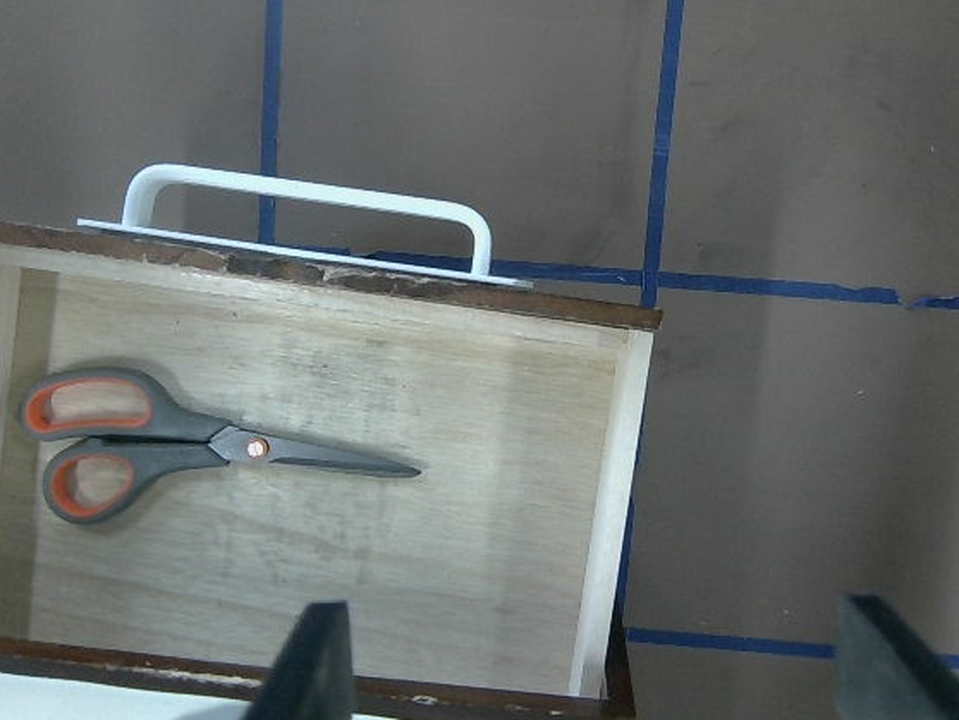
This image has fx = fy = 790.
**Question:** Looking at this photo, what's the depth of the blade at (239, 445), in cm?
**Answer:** Close to 38.3cm.

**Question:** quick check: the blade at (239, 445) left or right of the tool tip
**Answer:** left

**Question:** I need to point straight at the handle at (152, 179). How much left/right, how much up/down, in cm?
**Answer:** 18.0cm left and 10.3cm up should do it.

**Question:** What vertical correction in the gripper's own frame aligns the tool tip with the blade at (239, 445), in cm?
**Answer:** It's 2.2cm down.

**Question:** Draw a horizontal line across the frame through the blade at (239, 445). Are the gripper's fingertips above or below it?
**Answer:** The gripper's fingertips appear below the blade at (239, 445) in the frame.

